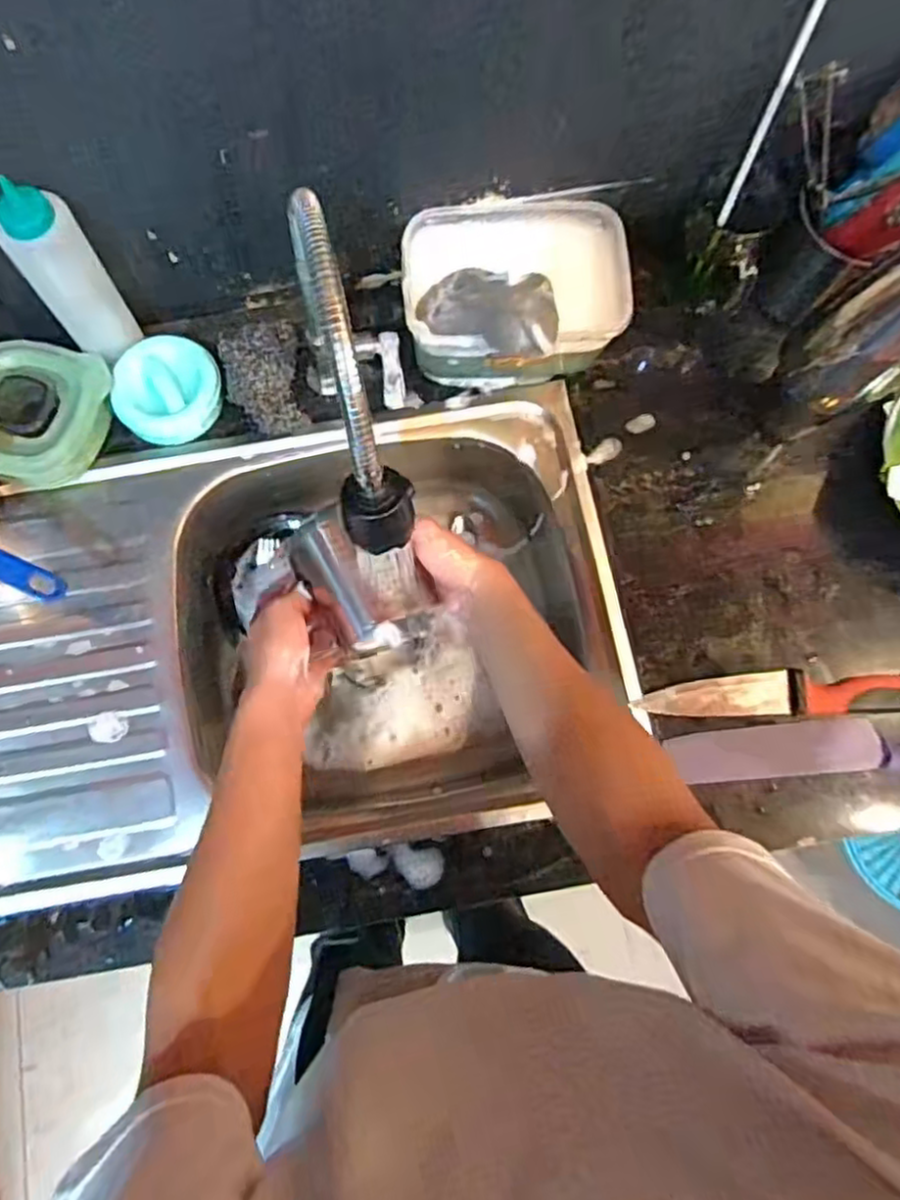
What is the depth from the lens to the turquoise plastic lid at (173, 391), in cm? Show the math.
Edge pixels: (110, 391), (223, 391)
Actual size parallel to the image plane ≈ 10.9 cm
Apparent size = 223 − 110 = 113 px
Focal length ≈ 690 px
Depth = focal length × actual size / apparent size = 690 × 10.9 / 113 = 66.6 cm
